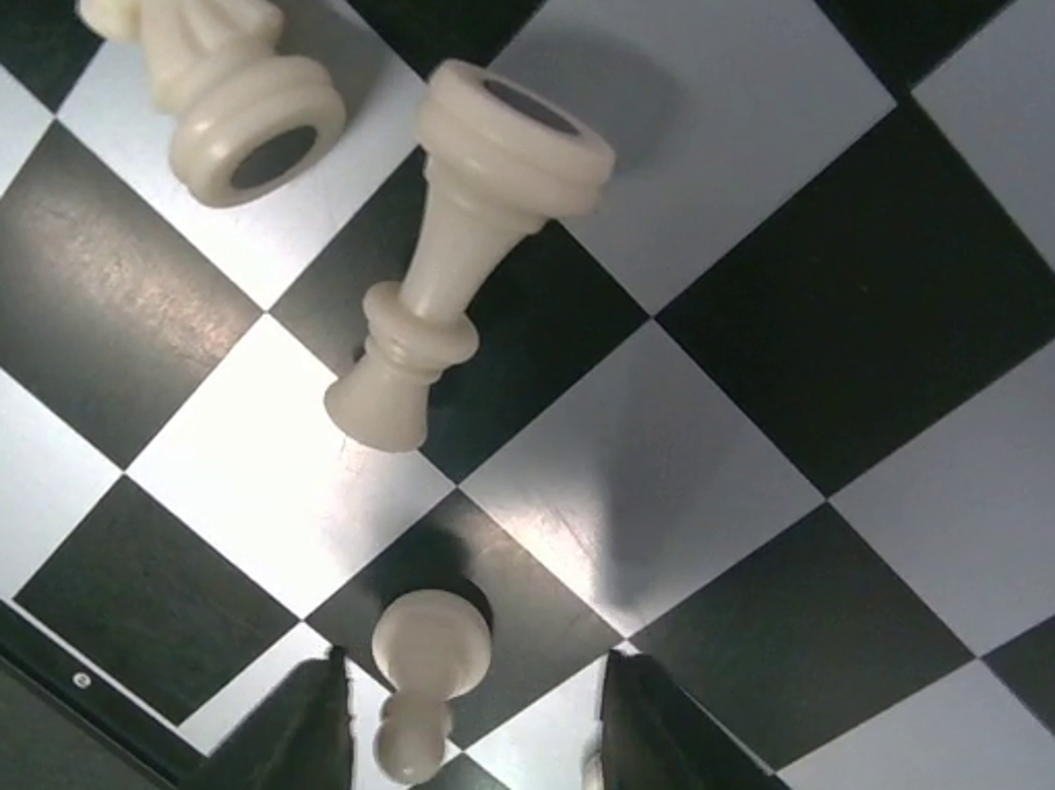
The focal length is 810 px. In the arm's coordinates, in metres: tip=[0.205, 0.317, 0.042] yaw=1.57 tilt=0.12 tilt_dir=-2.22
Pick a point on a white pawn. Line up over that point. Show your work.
White pawn: at (431, 640)
Going straight down, the gripper lands at: (480, 669)
Error right in the picture ≈ -0.006 m
Error up in the picture ≈ 0.002 m
Picture right, in the arm's axes = (cos(yaw), sin(yaw)) = (cos(1.57), sin(1.57)) = (0.001, 1.000)
Picture up, in the arm's axes = (-sin(yaw), cos(yaw)) = (-1.000, 0.001)
Move = error right · picture right + error up · picture up = -0.006 · (0.001, 1.000) + 0.002 · (-1.000, 0.001) = (-0.002, -0.006) m
Target = tip + move = (0.205, 0.317) + (-0.002, -0.006) = (0.203, 0.311) m
Length of the move = √((-0.002)² + (-0.006)²) = 0.006 m
Lined up before moving (within 0.02 m)? 0.006 < 0.02, so yes
